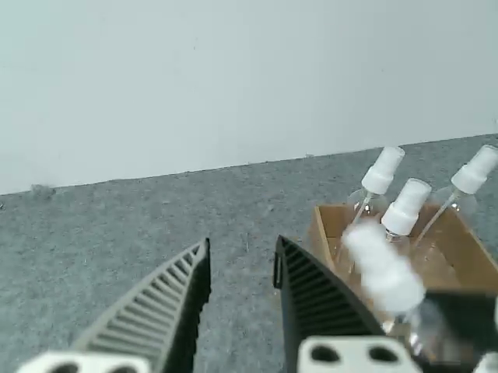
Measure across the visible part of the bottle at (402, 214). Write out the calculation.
Physical size ~ 2.5 cm
Edges: (388, 209), (417, 219)
Size in pixels = sqrt((417 - 388)**2 + (219 - 209)**2) = 31 px
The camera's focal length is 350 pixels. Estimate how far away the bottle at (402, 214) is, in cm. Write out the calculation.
Depth = focal length * physical size / size in pixels = 350 * 2.5 / 31 = 28.2 cm
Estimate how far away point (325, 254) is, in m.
0.384
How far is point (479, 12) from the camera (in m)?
0.555
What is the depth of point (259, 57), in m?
0.547
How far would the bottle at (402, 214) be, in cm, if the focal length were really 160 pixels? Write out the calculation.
Depth = focal length * physical size / size in pixels = 160 * 2.5 / 31 = 12.9 cm
